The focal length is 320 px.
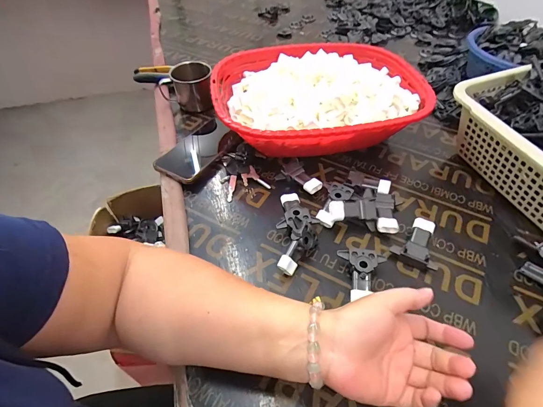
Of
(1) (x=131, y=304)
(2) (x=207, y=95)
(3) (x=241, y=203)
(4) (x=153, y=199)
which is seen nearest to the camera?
(1) (x=131, y=304)

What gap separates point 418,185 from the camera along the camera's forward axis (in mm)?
498

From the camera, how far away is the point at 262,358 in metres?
0.276

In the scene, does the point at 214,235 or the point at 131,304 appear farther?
the point at 214,235

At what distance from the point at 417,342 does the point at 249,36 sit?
0.803 m

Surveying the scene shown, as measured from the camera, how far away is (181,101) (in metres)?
0.639

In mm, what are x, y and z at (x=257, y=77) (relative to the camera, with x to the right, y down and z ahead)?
(-26, -227, 570)

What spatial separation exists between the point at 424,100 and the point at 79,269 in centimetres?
52.9

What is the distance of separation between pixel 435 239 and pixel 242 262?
261 mm

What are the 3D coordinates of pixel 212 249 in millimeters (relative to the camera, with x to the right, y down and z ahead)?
(-78, 60, 421)

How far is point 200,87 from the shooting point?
591mm

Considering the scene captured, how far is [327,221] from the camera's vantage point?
1.420ft

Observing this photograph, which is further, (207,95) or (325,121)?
(207,95)

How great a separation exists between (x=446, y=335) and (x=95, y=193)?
5.690ft

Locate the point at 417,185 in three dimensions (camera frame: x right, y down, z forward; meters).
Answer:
(0.229, -0.028, 0.497)

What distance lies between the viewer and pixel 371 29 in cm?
84.9

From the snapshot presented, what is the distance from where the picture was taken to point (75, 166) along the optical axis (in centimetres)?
156.5

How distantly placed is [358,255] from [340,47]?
1.426 feet

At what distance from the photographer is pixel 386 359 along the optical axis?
285 millimetres

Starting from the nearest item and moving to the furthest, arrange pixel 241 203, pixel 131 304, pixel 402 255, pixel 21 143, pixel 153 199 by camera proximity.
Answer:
pixel 131 304 < pixel 402 255 < pixel 241 203 < pixel 153 199 < pixel 21 143

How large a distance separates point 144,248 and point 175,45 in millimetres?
644

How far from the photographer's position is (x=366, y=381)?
0.263 metres
